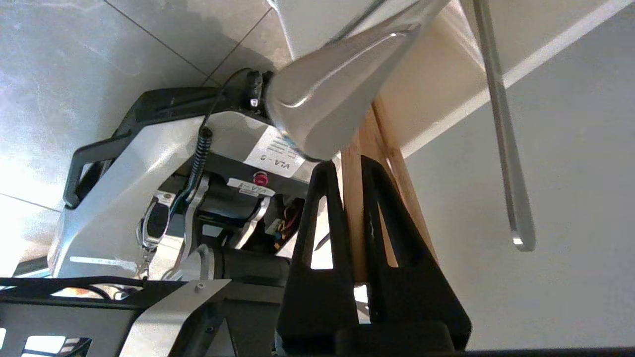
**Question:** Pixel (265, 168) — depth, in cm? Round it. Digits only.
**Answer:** 61

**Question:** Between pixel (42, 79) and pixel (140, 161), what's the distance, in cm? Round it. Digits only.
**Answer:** 34

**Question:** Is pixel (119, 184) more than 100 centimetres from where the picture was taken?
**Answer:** no

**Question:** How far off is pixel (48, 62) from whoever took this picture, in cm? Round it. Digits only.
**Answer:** 64

